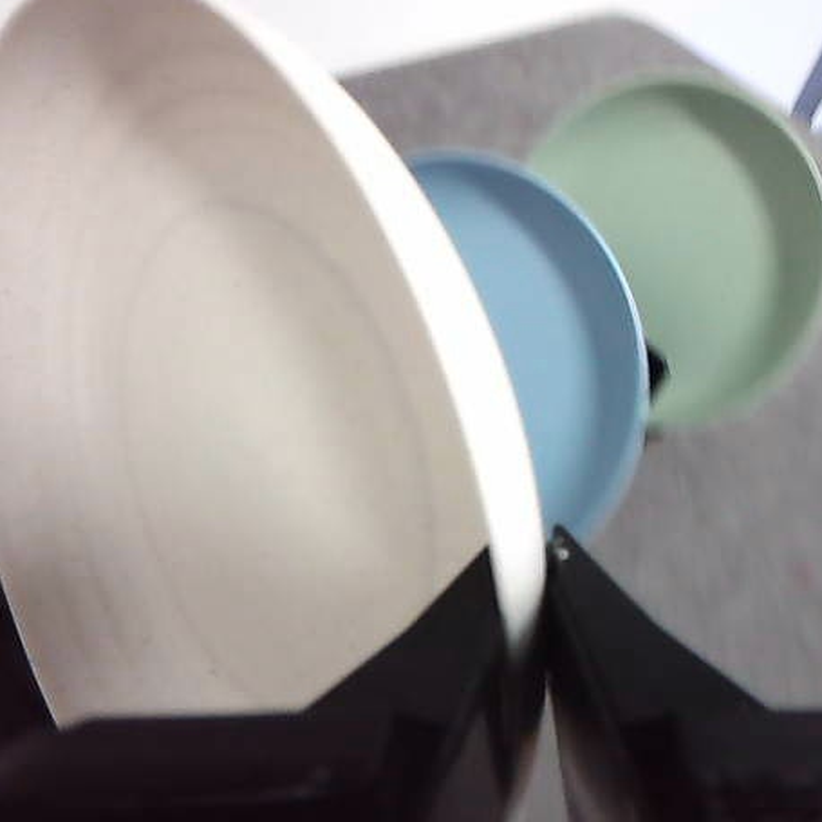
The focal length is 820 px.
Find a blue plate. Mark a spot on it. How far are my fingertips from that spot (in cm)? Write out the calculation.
Where the fingertips would meet: pixel (531, 555), depth: about 13.3 cm
Blue plate: pixel (544, 271), depth: about 36.0 cm
Forward = object depth - fingertip depth = 36.0 - 13.3 = 22.7 cm
Right of the fingertips: about 0.6 cm
Down from the fingertips: about -7.9 cm
Straight-line distance = sqrt(forward^2 + right^2 + down^2) = sqrt(22.7^2 + 0.6^2 + (-7.9)^2) = 24.0 cm
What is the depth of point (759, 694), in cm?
42.0
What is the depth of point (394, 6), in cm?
69.5
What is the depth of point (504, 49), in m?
0.794
